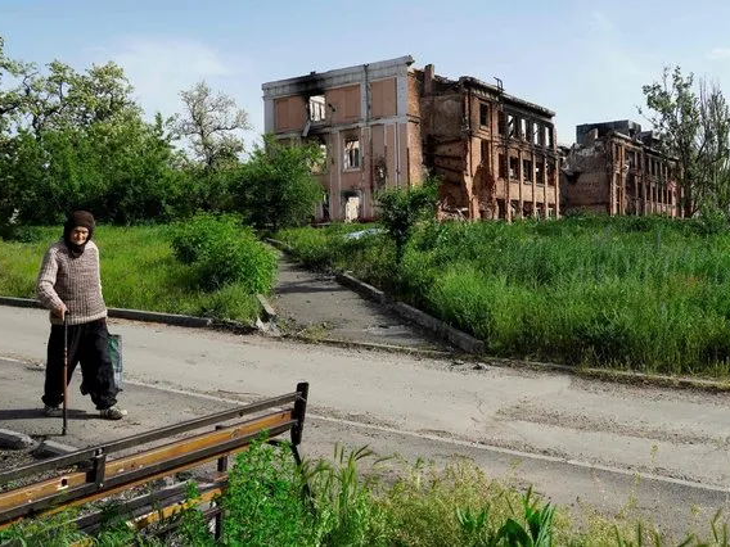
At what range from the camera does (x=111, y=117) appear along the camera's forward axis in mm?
53604

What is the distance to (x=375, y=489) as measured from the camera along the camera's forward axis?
16.4ft

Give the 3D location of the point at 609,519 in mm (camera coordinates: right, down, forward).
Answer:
(1497, 1505, 4754)

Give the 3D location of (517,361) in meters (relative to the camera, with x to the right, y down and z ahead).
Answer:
(2.08, 1.20, 10.62)

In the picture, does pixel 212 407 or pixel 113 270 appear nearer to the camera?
pixel 212 407

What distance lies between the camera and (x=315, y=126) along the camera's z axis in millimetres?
47672

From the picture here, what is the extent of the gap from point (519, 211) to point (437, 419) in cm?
4678

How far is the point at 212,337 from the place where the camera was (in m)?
12.9

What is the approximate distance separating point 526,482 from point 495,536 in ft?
8.86

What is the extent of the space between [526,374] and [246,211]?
70.5 ft

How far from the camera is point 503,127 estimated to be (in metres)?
51.3

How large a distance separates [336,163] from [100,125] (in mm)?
15933

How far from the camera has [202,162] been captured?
58.0m

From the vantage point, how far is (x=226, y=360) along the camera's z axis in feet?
35.5

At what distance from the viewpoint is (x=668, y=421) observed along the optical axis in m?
7.79

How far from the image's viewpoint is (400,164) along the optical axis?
44.7 metres

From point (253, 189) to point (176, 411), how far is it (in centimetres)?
2276

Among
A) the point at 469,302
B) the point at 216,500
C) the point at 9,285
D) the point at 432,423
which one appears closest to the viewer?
the point at 216,500

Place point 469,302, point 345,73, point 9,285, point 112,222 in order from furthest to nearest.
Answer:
point 345,73
point 112,222
point 9,285
point 469,302

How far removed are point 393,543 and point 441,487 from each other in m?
0.52

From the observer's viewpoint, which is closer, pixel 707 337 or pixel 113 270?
pixel 707 337

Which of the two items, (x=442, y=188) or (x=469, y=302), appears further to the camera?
(x=442, y=188)

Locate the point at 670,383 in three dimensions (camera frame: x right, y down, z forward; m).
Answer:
(3.65, 1.31, 9.31)
